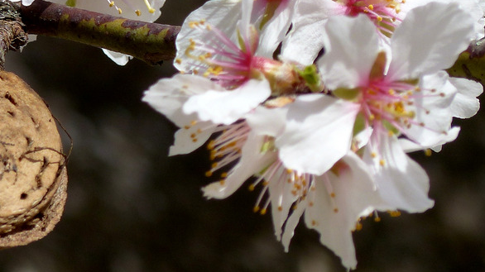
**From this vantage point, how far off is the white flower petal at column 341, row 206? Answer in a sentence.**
Seen from the camera, the white flower petal at column 341, row 206 lies at a depth of 15.8 cm.

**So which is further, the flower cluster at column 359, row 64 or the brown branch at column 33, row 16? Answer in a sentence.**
From the camera's viewpoint, the farther of the flower cluster at column 359, row 64 and the brown branch at column 33, row 16 is the brown branch.

